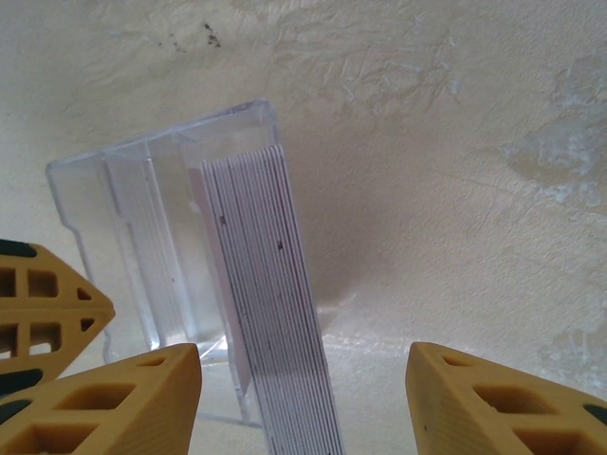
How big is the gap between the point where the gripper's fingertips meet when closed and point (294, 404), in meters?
0.012

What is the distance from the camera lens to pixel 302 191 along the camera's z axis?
0.165 meters

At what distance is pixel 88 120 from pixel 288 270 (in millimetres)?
154

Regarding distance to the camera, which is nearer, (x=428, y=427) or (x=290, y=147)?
(x=428, y=427)

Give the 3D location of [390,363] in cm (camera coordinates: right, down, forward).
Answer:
(4.1, 6.4, 17.2)

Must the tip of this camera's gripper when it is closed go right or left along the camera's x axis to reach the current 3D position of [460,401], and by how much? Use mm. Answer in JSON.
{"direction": "right", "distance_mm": 27}

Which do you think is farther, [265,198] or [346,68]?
[346,68]

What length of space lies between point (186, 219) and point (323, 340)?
0.089 metres

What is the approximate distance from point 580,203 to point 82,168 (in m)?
0.225

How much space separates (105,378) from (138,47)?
152mm

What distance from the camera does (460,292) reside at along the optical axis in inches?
6.20

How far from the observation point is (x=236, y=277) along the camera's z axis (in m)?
0.090

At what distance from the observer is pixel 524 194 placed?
143 mm

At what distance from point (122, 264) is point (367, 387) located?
140 millimetres

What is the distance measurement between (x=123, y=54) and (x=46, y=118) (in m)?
0.057

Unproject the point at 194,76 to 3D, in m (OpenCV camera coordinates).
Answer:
(-0.047, -0.066, 0.166)

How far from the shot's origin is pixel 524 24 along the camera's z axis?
132 mm

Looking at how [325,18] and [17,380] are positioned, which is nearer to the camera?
[17,380]

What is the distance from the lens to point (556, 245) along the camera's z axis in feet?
0.474

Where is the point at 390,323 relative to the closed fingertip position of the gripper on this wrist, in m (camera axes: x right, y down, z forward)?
(0.039, 0.011, 0.074)

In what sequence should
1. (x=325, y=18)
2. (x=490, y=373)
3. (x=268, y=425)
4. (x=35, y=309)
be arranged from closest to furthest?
(x=490, y=373)
(x=268, y=425)
(x=35, y=309)
(x=325, y=18)

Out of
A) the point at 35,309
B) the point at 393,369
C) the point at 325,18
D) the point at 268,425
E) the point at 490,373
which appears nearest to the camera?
the point at 490,373

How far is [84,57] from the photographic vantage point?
0.177m

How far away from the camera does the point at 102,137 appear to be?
184 mm

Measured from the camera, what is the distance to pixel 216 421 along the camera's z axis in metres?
0.205

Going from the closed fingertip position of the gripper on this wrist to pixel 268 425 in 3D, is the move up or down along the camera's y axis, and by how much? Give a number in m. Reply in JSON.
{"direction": "down", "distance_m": 0.019}

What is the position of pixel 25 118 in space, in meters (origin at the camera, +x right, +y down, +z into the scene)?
(-0.144, -0.056, 0.194)
